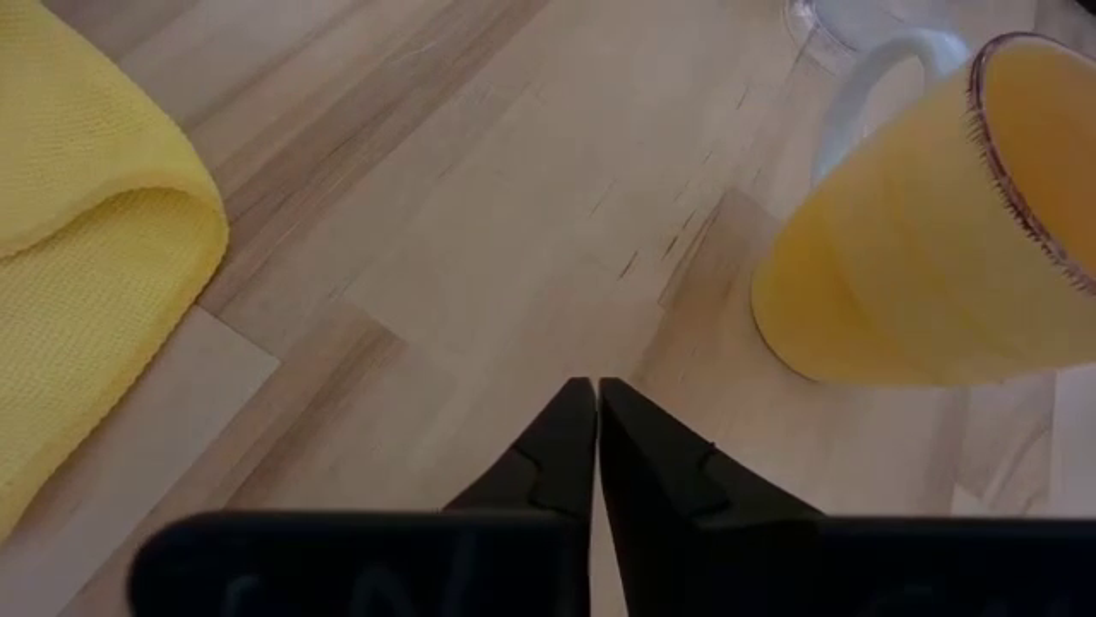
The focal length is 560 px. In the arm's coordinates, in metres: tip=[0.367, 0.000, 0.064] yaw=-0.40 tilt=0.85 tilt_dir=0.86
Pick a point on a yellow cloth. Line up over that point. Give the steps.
Yellow cloth: at (112, 215)
Spot straight below the gripper: (513, 469)
Offset right in the picture ≈ -0.116 m
Offset up in the picture ≈ 0.057 m
Picture right, in the arm's axes = (cos(yaw), sin(yaw)) = (cos(-0.40), sin(-0.40)) = (0.921, -0.389)
Picture up, in the arm's axes = (-sin(yaw), cos(yaw)) = (0.389, 0.921)
Move = offset right * picture right + offset up * picture up = -0.116 * (0.921, -0.389) + 0.057 * (0.389, 0.921) = (-0.085, 0.098) m
New position = tip + move = (0.367, 0.000) + (-0.085, 0.098) = (0.282, 0.098) m
Length of the move = sqrt((-0.085)^2 + 0.098^2) = 0.130 m
Lined up to begin with (within 0.02 m)? 0.130 >= 0.02, so no
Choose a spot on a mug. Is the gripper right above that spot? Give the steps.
Mug: at (927, 283)
Spot straight below the gripper: (513, 469)
Offset right in the picture ≈ 0.089 m
Offset up in the picture ≈ 0.040 m
Picture right, in the arm's axes = (cos(yaw), sin(yaw)) = (cos(-0.40), sin(-0.40)) = (0.921, -0.389)
Picture up, in the arm's axes = (-sin(yaw), cos(yaw)) = (0.389, 0.921)
Move = offset right * picture right + offset up * picture up = 0.089 * (0.921, -0.389) + 0.040 * (0.389, 0.921) = (0.098, 0.002) m
New position = tip + move = (0.367, 0.000) + (0.098, 0.002) = (0.465, 0.002) m
Length of the move = sqrt(0.098^2 + 0.002^2) = 0.098 m
Lined up (within 0.02 m)? 0.098 >= 0.02, so no
